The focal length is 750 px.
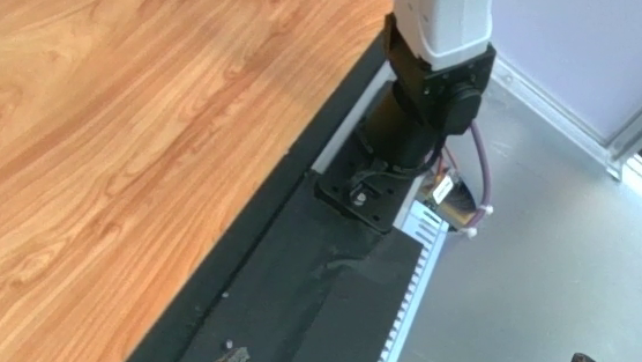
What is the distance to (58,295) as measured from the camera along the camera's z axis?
1.491ft

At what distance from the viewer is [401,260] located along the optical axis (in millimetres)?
606

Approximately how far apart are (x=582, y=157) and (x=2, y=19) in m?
0.62

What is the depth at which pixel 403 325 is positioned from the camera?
0.56m

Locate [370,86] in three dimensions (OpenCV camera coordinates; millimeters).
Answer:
(50, -92, 755)

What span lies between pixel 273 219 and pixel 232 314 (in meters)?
0.10

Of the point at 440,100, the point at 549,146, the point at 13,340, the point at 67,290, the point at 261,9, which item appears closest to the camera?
the point at 13,340

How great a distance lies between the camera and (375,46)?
80.6 centimetres

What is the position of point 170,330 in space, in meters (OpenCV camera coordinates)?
(-0.093, 0.094, 0.474)

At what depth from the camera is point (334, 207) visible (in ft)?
2.01

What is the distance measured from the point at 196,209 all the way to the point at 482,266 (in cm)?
25.9

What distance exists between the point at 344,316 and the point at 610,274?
35.1 centimetres

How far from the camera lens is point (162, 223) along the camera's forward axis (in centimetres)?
52.5

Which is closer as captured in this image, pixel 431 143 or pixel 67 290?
pixel 67 290

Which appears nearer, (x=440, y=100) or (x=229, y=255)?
(x=229, y=255)

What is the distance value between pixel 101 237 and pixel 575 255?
1.534ft

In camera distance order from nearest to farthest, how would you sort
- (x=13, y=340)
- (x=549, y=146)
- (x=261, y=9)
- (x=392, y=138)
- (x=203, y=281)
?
(x=13, y=340) < (x=203, y=281) < (x=392, y=138) < (x=261, y=9) < (x=549, y=146)

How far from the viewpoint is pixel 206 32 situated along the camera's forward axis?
0.68 meters

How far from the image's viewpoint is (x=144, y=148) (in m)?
0.56

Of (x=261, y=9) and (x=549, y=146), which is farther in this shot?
(x=549, y=146)

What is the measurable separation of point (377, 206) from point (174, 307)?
207mm

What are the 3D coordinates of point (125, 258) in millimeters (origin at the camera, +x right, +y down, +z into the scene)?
(-123, 50, 493)

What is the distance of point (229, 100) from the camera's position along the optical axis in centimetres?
64.2
